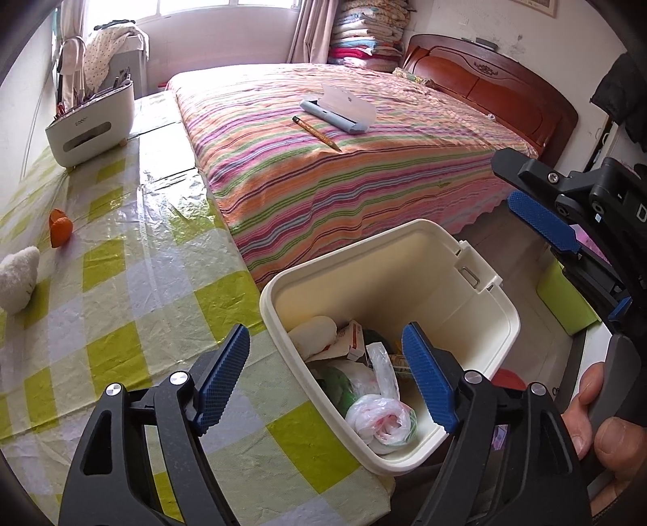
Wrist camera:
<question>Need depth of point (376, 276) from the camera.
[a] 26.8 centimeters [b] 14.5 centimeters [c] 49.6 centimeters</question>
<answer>a</answer>
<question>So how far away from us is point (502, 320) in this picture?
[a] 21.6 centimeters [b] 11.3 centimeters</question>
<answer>a</answer>
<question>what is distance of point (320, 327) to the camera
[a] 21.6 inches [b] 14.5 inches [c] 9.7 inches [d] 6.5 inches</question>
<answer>c</answer>
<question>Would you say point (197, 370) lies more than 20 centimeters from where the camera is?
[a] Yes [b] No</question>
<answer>b</answer>
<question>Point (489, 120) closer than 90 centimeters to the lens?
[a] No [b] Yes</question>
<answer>a</answer>
